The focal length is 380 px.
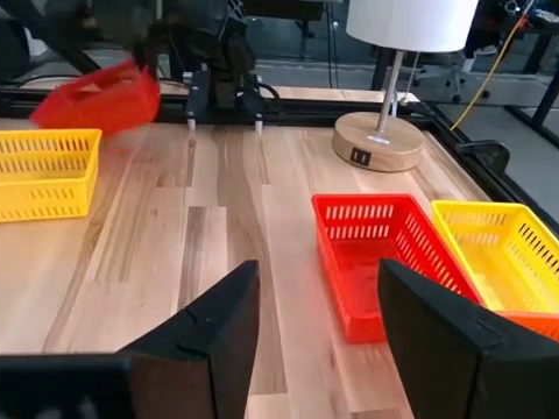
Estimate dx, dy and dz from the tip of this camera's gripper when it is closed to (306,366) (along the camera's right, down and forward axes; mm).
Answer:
(9, 105, 192)

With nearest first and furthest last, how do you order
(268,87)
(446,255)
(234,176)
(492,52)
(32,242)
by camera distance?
(446,255) < (32,242) < (234,176) < (268,87) < (492,52)

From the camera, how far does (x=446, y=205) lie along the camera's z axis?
40.2 cm

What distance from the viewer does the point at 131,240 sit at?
396 millimetres

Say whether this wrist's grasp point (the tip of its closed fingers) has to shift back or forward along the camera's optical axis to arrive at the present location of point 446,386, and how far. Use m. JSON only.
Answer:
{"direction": "back", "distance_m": 0.039}

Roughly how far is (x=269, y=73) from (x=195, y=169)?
3.13 metres

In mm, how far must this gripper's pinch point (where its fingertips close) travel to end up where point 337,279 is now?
217

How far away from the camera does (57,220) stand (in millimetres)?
410

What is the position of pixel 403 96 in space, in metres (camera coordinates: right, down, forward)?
(0.253, -0.232, 0.771)

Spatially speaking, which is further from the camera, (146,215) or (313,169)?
(313,169)

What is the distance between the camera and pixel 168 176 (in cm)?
49.4

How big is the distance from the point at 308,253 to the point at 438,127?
0.41 meters

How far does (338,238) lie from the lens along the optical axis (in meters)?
0.42

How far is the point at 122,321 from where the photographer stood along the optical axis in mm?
318

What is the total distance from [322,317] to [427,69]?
3.71 metres

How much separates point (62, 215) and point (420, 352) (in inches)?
16.56

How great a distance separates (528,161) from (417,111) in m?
2.47

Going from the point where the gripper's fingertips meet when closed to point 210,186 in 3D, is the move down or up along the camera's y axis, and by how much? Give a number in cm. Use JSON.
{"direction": "up", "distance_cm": 4.8}

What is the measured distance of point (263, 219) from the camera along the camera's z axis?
442 mm

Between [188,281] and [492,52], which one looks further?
[492,52]

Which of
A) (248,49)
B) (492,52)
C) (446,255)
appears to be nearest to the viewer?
(446,255)

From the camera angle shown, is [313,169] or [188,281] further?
[313,169]

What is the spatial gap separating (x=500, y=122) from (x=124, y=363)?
3.72 metres

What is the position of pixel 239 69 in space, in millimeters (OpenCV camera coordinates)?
(-60, -210, 571)

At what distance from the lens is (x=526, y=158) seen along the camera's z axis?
2.68 metres

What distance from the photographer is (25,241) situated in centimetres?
38.1

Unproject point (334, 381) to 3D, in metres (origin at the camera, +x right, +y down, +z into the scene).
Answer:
(0.043, 0.133, 0.292)
